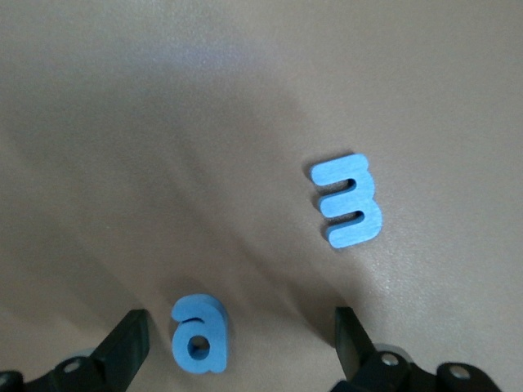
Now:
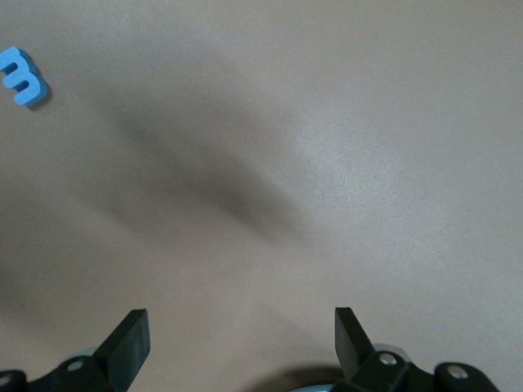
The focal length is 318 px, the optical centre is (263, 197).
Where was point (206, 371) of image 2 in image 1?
out of view
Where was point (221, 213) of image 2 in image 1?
out of view
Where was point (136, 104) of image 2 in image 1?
[512, 282]
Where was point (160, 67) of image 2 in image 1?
out of view
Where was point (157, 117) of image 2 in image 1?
out of view
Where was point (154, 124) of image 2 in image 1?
out of view
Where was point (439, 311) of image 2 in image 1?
out of view
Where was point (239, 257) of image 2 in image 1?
out of view
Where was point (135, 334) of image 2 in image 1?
on the gripper
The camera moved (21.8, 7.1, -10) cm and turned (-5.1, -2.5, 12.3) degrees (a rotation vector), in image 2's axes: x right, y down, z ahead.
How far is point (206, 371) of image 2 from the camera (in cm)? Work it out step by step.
Match in image 1: out of view, so can't triangulate
Depth ≈ 27.8 cm
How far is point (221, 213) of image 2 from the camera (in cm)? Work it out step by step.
Match in image 1: out of view, so can't triangulate
Depth ≈ 25.2 cm
